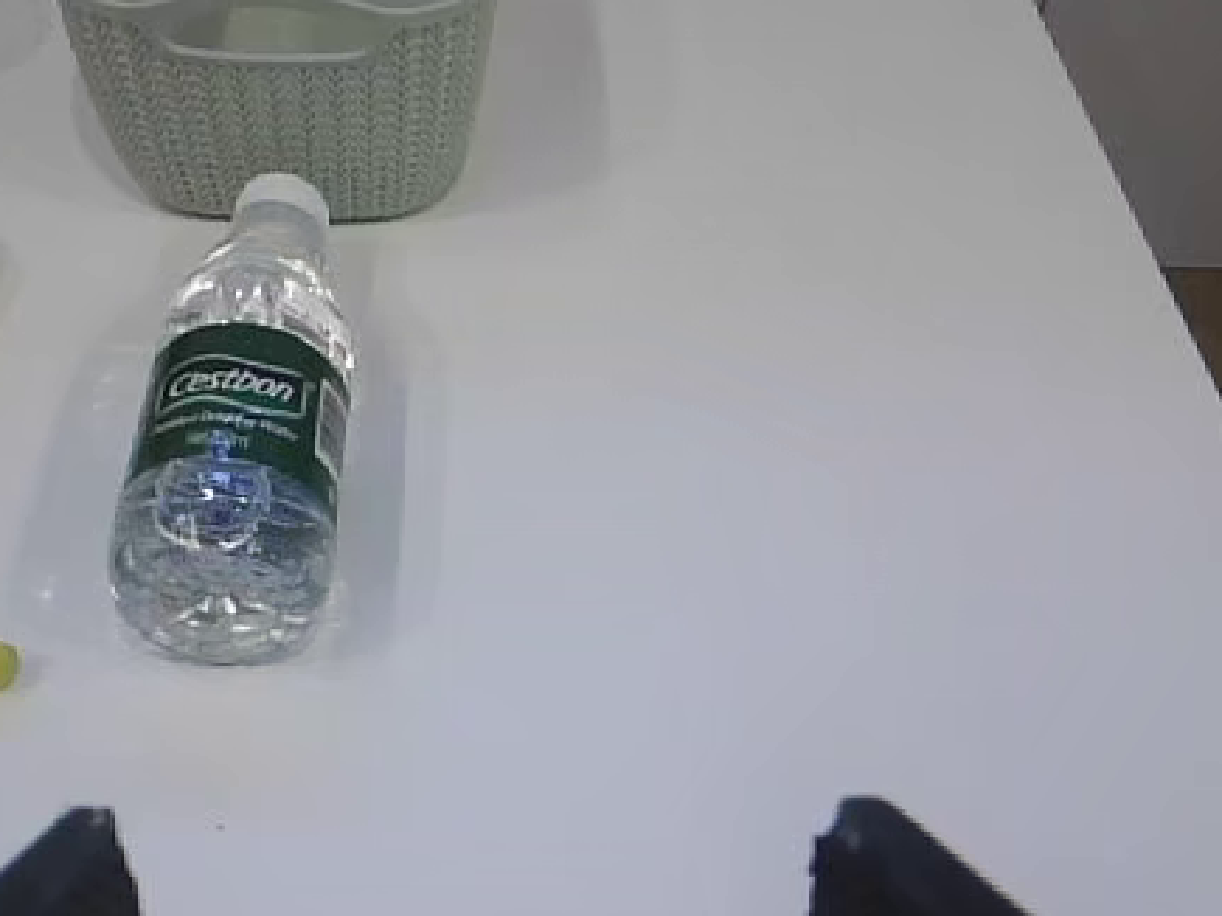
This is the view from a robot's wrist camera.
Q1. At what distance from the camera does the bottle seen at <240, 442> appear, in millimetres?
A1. 371 mm.

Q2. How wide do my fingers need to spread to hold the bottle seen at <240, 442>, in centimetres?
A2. It's about 5.9 cm across.

